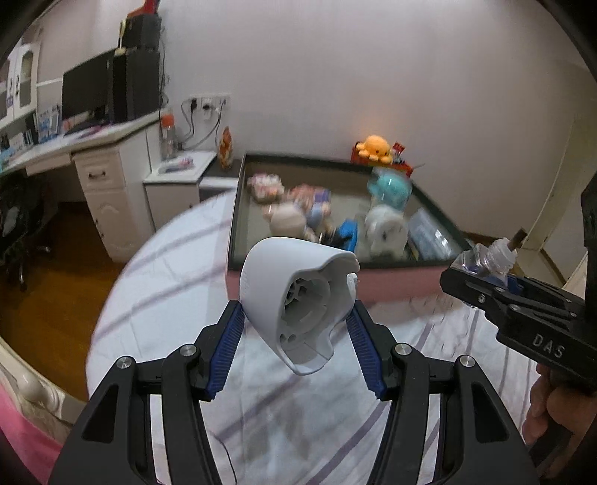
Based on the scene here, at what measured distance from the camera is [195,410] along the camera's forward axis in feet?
0.160

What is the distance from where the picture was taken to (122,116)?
2.365 feet

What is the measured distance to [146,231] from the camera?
3.320 feet

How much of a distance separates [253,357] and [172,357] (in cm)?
10.3

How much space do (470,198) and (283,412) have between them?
2.091 metres

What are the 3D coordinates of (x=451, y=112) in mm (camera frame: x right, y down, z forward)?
(1042, -876, 1044)

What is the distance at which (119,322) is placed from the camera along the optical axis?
0.501 feet

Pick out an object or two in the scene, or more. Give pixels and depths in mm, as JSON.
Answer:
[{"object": "white plug", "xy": [298, 298], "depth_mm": 117}]

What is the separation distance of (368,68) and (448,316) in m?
1.295

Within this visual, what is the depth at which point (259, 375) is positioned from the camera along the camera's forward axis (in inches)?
5.84

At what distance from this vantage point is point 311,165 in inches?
13.80

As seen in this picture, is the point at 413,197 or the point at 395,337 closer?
the point at 395,337

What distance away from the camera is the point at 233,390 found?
0.447 feet

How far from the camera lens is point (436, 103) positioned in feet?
3.368

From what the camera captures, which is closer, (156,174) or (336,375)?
(336,375)

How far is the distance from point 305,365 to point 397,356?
4.5 cm

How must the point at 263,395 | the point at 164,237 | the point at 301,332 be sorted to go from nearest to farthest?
the point at 301,332 → the point at 263,395 → the point at 164,237

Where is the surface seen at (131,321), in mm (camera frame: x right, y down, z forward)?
(-141, 66, 157)
